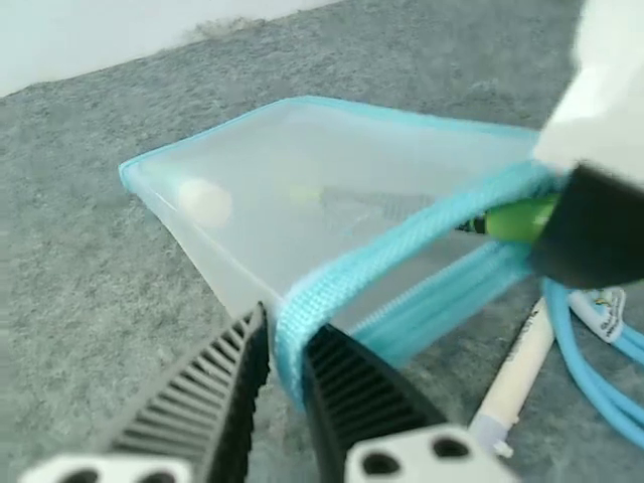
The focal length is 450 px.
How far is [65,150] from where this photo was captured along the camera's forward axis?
322mm

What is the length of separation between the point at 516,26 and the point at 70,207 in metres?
0.34

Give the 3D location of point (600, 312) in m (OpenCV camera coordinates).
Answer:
(0.117, 0.029, 0.191)

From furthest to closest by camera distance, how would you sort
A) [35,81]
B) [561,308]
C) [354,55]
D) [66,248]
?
[35,81] > [354,55] > [66,248] > [561,308]

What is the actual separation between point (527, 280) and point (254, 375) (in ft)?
0.50

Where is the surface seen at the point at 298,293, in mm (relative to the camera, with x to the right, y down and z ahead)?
(-5, 12, 111)

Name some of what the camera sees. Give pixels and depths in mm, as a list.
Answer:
- white pen [515,367]: 180 mm

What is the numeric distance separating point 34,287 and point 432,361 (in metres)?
0.21

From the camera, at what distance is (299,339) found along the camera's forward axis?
0.355ft

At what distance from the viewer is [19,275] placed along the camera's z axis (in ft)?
0.83

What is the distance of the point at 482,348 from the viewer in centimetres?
19.3

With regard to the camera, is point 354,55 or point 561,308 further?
point 354,55

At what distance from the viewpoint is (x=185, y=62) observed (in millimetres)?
377

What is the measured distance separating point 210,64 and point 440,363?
0.30m

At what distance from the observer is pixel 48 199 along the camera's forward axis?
29.1 cm

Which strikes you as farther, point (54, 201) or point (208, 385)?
point (54, 201)

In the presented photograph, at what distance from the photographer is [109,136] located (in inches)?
12.85

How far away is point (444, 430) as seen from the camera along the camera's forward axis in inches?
3.10
